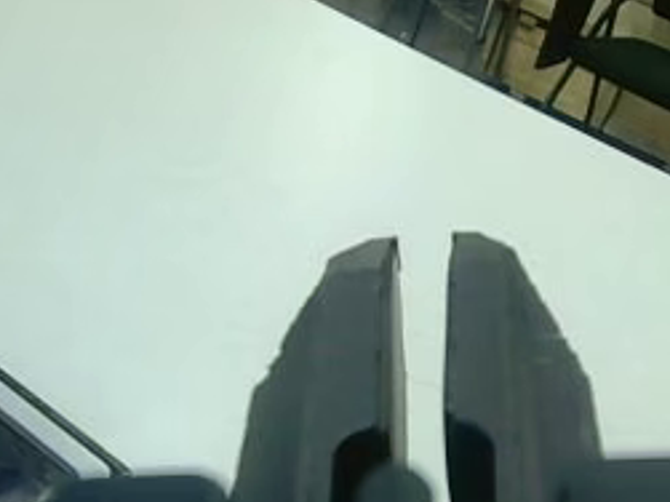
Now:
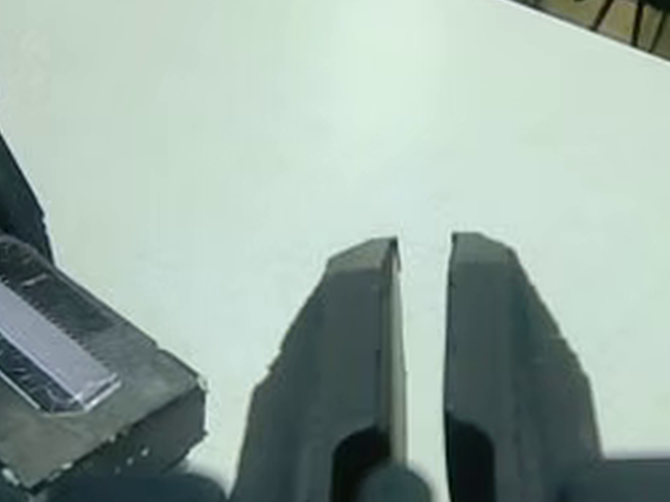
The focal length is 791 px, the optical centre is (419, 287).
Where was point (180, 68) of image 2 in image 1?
[147, 128]
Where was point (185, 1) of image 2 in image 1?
[157, 59]
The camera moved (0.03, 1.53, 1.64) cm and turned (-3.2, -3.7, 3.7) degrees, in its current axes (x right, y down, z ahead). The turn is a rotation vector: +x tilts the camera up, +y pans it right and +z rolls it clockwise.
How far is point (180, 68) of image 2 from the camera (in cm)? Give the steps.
Match in image 1: (147, 128)
Lens distortion: small
With the camera's turn undone = (147, 128) rotated by (3.2, 3.7, -3.7) degrees = (189, 101)
Parallax in y = 101 − 68 = 33 px
Pixels from centre = 101 − 287 = -186 px
Depth = (focal length × move down − pixels from centre × move ahead) ÷ parallax = (791 × 1.53 − (-186) × 1.64) ÷ 33 = (1210.23 − (-305.04)) ÷ 33 = 1515.27 ÷ 33 = 45.9 cm
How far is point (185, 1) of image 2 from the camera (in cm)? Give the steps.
Match in image 1: (157, 59)
Lens distortion: small
With the camera's turn undone = (157, 59) rotated by (3.2, 3.7, -3.7) degrees = (193, 31)
Parallax in y = 31 − 1 = 30 px
Pixels from centre = 31 − 287 = -256 px
Depth = (focal length × move down − pixels from centre × move ahead) ÷ parallax = (791 × 1.53 − (-256) × 1.64) ÷ 30 = (1210.23 − (-419.84)) ÷ 30 = 1630.07 ÷ 30 = 54.3 cm
